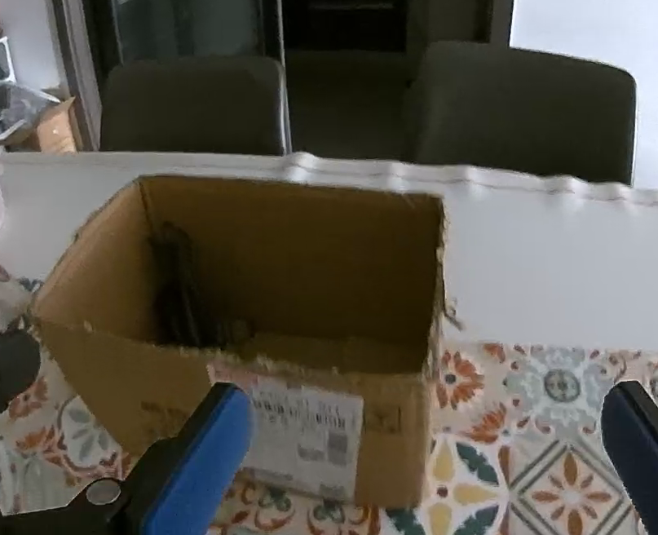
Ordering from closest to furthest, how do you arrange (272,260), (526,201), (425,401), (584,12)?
1. (425,401)
2. (272,260)
3. (526,201)
4. (584,12)

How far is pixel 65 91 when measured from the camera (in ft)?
5.587

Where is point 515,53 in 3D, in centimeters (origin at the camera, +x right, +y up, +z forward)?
(29.3, 35.1, 72.4)

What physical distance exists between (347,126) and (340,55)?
1.132 meters

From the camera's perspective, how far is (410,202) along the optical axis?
317mm

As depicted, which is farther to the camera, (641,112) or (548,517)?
(641,112)

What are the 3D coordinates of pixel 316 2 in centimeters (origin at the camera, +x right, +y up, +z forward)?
(-14.2, 173.2, 300.3)

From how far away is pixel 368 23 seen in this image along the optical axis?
300.1cm

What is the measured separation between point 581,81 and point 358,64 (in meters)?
2.605

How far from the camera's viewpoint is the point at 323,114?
2470mm

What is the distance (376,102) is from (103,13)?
4.912 feet

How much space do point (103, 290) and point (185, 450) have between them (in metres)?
0.278

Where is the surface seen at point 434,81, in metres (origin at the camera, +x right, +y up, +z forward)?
(0.166, 0.304, 0.770)

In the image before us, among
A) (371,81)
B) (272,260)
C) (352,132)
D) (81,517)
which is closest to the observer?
(81,517)

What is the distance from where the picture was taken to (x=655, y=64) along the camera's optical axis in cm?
115.5

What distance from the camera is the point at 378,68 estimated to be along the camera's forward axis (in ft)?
9.900

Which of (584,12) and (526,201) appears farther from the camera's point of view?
(584,12)

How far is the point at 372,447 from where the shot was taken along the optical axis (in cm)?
24.6

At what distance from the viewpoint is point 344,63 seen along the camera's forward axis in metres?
3.115

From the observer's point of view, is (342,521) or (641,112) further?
(641,112)

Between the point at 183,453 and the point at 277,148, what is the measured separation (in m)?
0.671

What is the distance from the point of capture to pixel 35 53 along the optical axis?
1.615 metres

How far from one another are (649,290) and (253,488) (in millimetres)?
415
